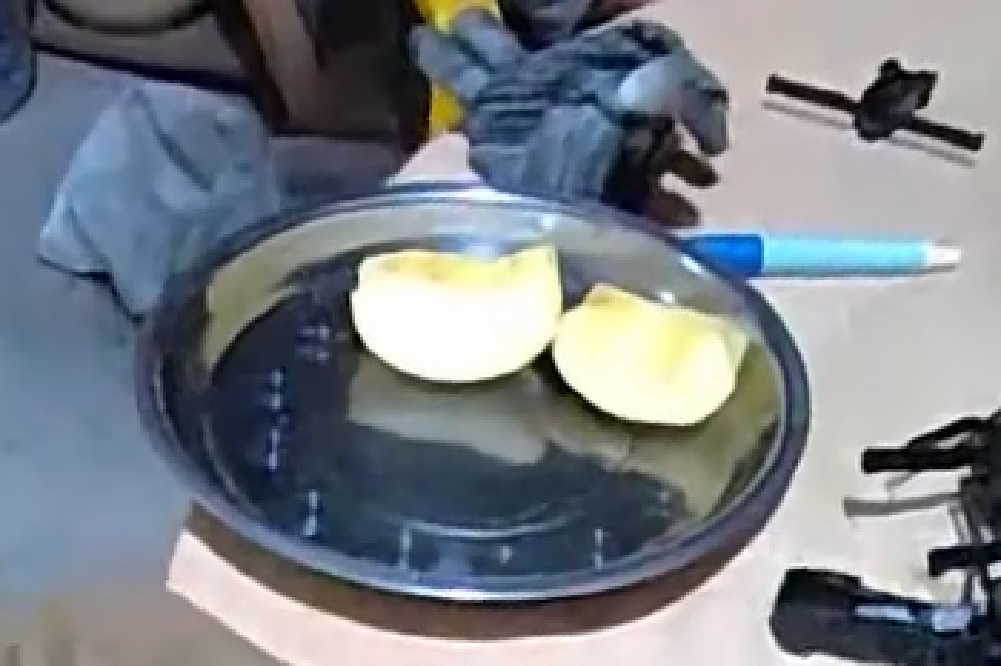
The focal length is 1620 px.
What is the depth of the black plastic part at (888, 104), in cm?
62.4
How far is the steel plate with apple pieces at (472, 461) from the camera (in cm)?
46.9
